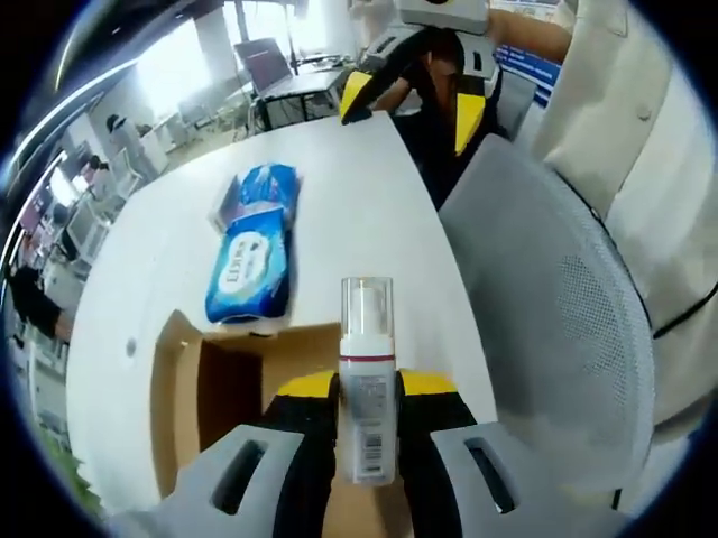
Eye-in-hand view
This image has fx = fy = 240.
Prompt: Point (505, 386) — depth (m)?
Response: 0.234 m

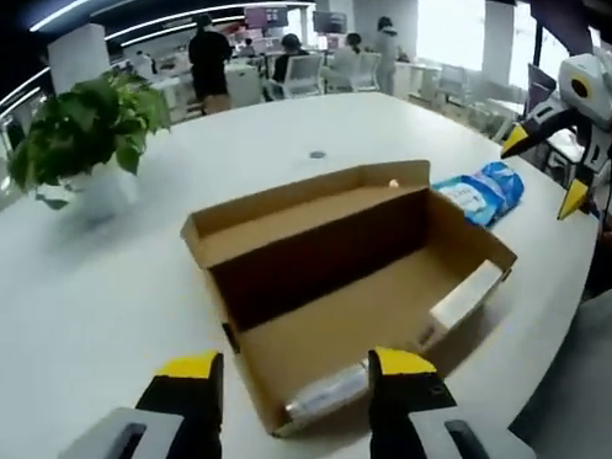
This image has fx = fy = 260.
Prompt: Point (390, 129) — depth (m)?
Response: 0.731 m

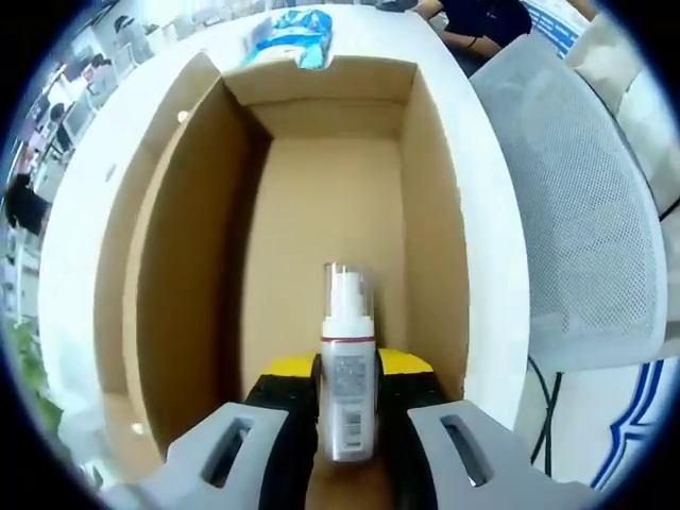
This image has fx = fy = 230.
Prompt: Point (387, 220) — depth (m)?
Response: 0.180 m

